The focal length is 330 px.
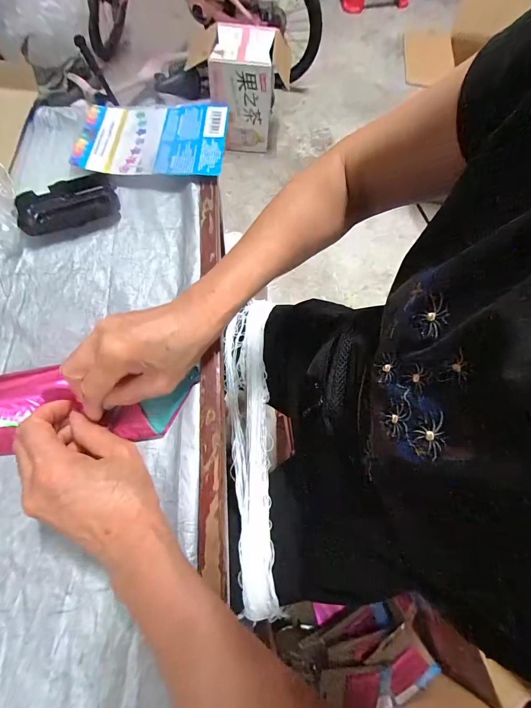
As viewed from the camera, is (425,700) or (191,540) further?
(425,700)

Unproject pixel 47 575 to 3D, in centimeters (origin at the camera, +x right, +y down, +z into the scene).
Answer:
(-17.8, 18.0, 26.3)

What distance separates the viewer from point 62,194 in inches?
14.99

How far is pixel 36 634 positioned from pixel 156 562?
0.130 meters

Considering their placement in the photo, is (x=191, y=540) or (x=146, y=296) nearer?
(x=191, y=540)

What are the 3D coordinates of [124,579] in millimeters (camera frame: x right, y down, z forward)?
(-97, 154, 223)

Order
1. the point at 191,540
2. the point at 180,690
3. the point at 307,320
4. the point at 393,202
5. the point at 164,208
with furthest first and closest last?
1. the point at 307,320
2. the point at 164,208
3. the point at 393,202
4. the point at 191,540
5. the point at 180,690

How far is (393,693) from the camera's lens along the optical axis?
2.166 ft

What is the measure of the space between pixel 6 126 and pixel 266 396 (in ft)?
1.650

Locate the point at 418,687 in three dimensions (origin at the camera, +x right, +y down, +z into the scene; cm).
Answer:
(30.7, 67.5, 67.2)

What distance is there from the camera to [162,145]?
404mm

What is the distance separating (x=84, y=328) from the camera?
0.340 m

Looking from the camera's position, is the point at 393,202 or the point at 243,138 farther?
the point at 243,138

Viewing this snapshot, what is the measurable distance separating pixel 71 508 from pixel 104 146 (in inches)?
16.34

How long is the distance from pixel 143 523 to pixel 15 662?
0.502 feet

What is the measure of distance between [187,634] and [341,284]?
1.244 metres

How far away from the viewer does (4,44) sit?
4.109 feet

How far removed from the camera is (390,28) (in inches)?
78.08

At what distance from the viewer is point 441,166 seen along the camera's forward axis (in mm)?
315

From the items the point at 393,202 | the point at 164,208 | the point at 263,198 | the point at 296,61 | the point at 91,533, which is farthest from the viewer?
the point at 296,61

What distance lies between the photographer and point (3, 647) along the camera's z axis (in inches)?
9.59

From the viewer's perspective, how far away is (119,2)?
1.410 meters

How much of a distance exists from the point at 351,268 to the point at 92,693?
1270 mm
